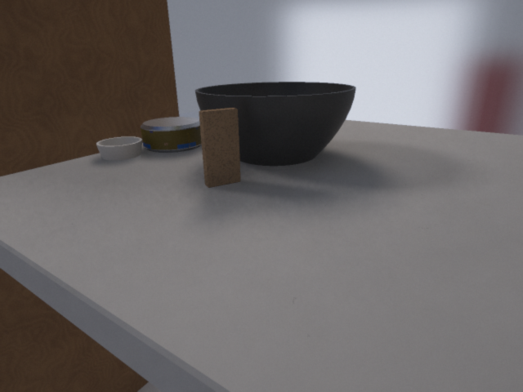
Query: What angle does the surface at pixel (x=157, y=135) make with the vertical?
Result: 0 degrees
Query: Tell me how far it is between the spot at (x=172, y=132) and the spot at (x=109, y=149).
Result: 80 mm
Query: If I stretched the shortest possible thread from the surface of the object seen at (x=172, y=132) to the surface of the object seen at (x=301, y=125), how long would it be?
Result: 31 mm
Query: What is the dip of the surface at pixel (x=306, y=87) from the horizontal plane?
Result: 83 degrees
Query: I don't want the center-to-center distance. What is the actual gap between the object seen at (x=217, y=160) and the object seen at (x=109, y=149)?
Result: 150 mm
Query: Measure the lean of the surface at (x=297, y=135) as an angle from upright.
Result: 28 degrees
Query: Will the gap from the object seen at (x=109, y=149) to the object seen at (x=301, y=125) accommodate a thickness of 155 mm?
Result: no
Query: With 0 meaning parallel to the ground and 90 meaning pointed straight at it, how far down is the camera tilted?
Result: 22 degrees
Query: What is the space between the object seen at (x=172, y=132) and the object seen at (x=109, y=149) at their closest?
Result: 5 mm
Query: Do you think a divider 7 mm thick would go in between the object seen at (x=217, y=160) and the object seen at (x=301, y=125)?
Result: yes
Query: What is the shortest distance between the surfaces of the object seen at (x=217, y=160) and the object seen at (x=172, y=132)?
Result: 141 mm
